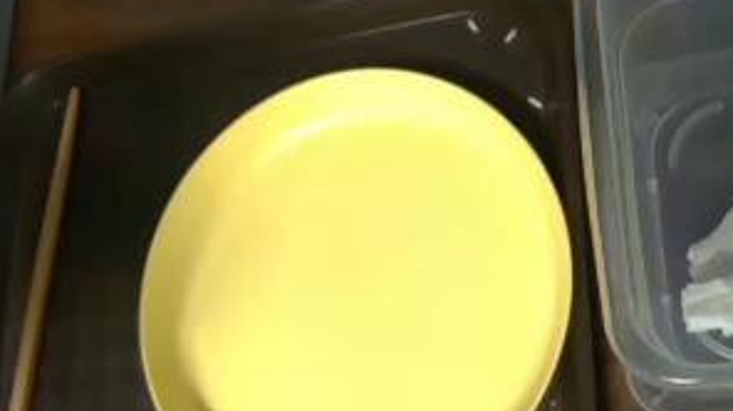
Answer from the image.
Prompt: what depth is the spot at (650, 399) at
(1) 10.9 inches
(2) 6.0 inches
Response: (1) 10.9 inches

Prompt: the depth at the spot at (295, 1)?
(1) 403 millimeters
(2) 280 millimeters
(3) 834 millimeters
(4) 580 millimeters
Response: (1) 403 millimeters

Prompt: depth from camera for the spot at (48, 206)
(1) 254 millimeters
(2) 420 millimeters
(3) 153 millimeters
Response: (2) 420 millimeters

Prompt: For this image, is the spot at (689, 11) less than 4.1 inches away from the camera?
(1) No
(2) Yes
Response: (1) No

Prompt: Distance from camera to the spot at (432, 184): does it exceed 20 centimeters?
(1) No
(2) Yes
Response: (2) Yes

